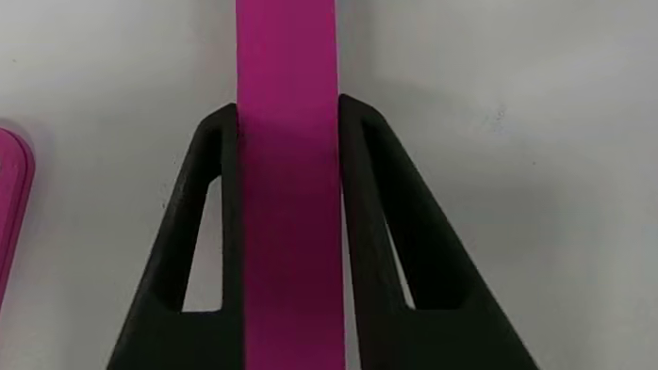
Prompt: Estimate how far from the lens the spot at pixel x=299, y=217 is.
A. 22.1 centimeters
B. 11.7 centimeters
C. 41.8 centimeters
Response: B

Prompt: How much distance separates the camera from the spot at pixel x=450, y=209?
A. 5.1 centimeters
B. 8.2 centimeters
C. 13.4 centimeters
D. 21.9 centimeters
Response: C

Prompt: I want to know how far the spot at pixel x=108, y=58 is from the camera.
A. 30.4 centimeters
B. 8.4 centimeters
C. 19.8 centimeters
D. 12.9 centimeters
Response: D

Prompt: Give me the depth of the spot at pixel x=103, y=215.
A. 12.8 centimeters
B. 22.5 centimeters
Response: A

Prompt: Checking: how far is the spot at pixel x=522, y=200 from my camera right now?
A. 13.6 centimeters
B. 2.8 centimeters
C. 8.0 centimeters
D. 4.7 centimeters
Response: A

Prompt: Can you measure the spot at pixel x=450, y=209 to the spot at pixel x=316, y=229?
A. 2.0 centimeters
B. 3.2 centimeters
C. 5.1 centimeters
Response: B

